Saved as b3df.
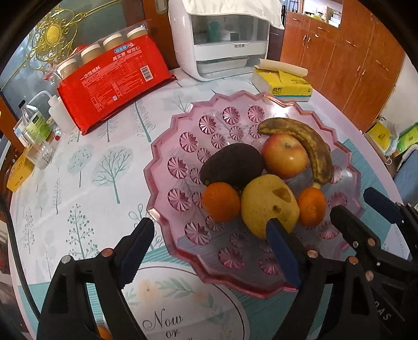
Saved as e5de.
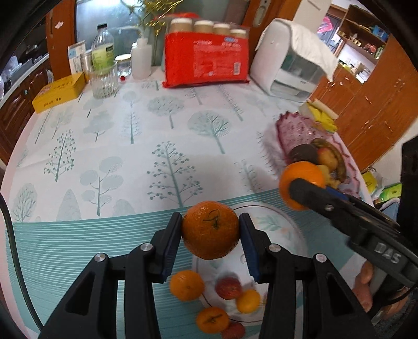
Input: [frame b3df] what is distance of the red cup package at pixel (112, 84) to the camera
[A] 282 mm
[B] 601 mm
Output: A
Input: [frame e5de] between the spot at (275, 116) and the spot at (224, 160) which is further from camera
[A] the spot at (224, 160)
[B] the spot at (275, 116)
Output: B
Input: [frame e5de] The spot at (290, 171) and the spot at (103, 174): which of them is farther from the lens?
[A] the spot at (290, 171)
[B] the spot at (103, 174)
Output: B
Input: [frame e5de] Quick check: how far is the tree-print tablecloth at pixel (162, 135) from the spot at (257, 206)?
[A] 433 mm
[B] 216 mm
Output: B
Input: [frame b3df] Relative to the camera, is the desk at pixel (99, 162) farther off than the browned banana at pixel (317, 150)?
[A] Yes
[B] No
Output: A
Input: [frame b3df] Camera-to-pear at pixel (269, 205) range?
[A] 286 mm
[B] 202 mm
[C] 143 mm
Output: C
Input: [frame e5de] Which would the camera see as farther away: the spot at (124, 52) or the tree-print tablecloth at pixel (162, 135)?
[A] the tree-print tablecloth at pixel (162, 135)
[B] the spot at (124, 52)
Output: B
